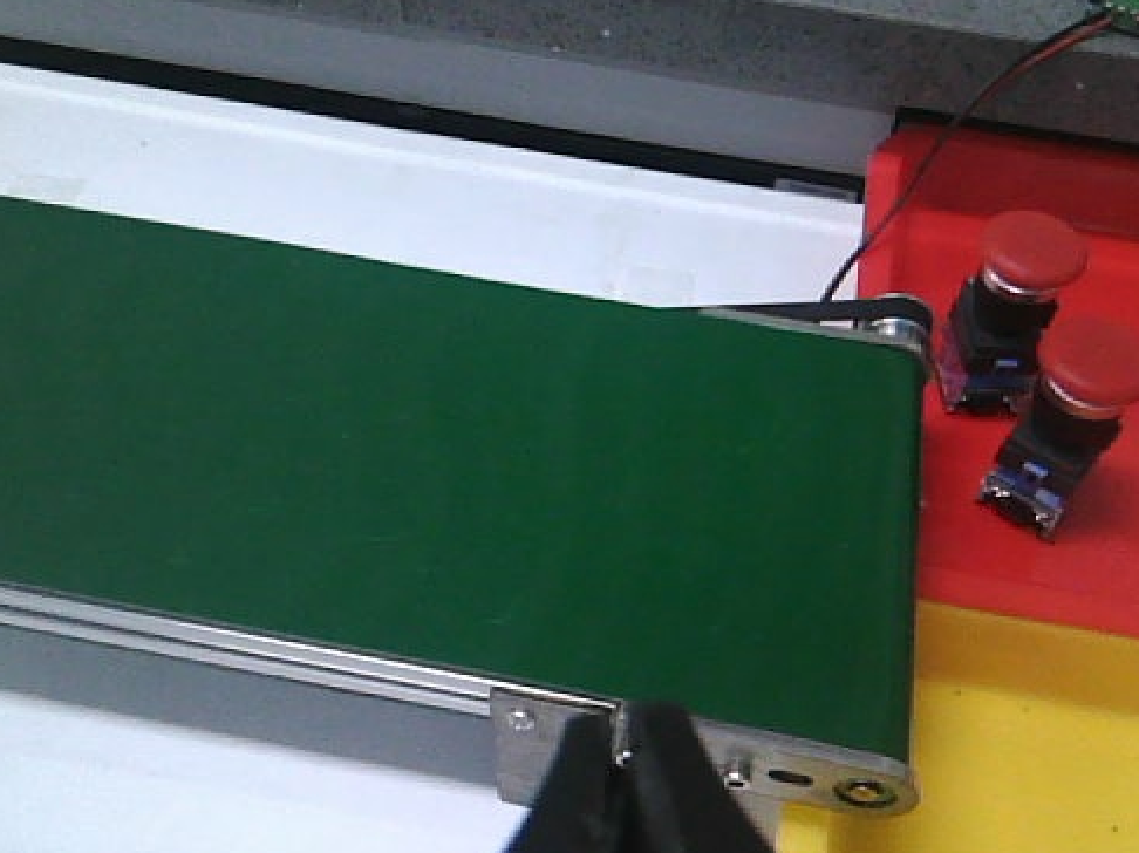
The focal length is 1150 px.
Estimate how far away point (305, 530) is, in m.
0.331
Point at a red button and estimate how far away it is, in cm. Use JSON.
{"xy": [1032, 249], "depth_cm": 40.9}
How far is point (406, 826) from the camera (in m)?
0.352
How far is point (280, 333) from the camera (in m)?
0.376
